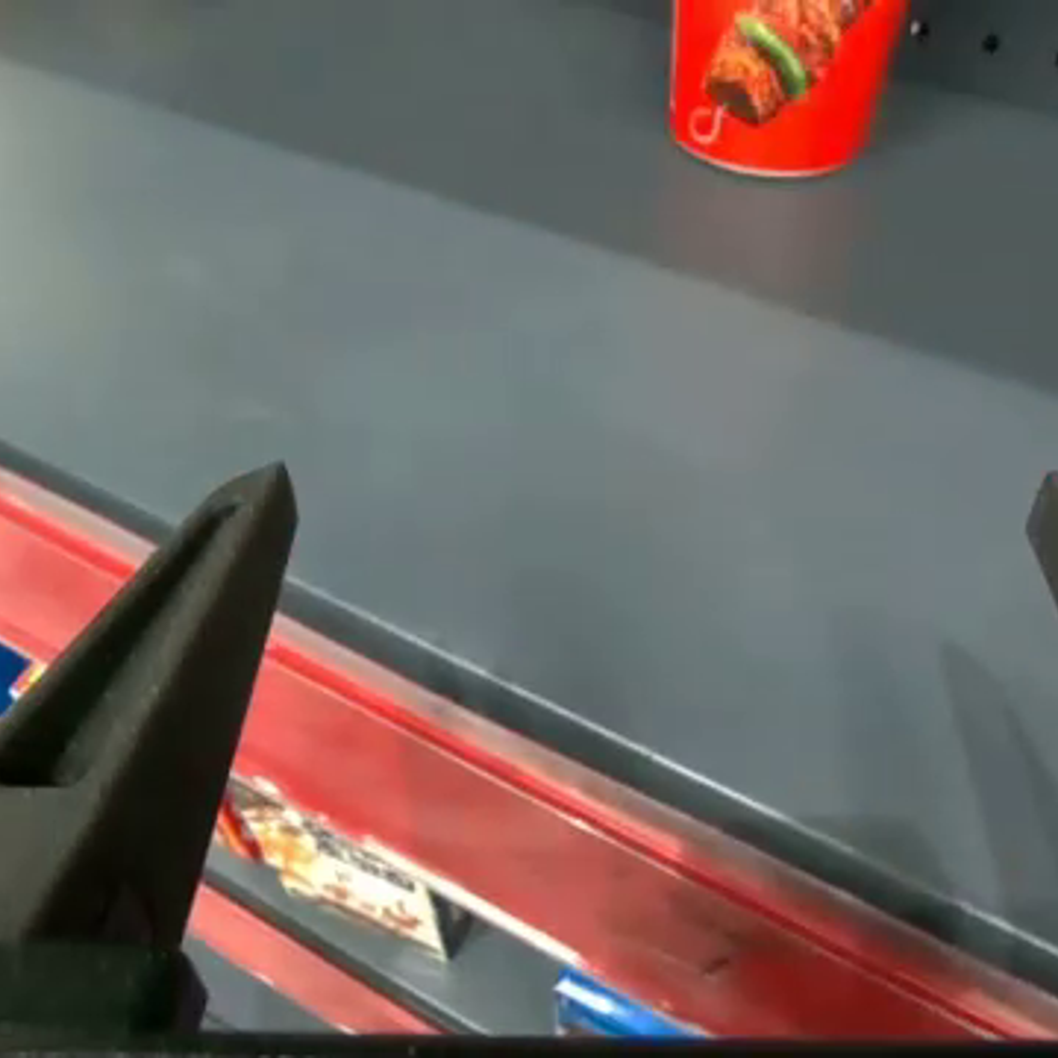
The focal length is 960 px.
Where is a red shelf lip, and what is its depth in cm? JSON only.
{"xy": [700, 924], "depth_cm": 16.3}
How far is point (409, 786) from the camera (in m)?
0.18
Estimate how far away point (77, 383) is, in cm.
22.5
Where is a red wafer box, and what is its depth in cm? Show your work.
Position in the image: (777, 60)
Edge pixels: (671, 88), (880, 88)
Size in pixels = 880 - 671 = 209 px
Real size ≈ 6.1 cm
Depth = focal length * real size / size in pixels = 960 * 6.1 / 209 = 28.0 cm
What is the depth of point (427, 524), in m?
0.20
